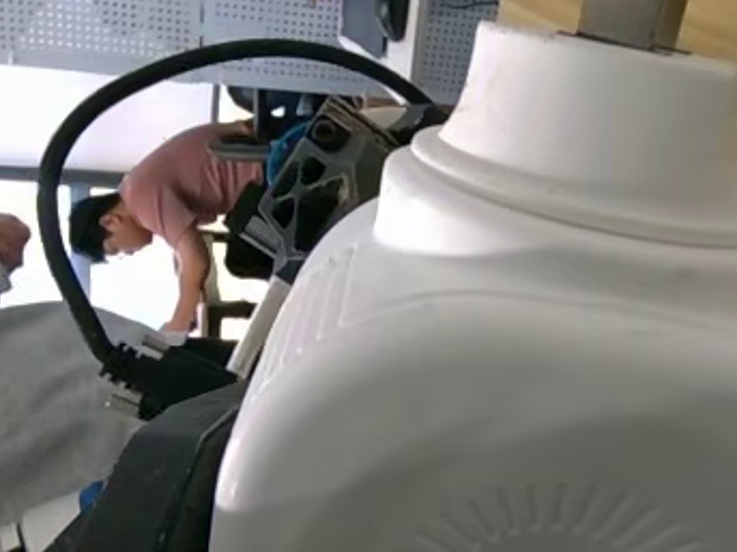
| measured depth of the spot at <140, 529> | 6.6 centimetres. |
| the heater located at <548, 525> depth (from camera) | 6.3 centimetres. |
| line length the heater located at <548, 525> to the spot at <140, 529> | 3.2 centimetres. |
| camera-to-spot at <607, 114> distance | 6.1 centimetres. |
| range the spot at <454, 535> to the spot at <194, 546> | 2.1 centimetres. |
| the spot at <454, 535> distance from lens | 6.4 centimetres. |
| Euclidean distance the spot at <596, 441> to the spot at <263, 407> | 2.5 centimetres. |
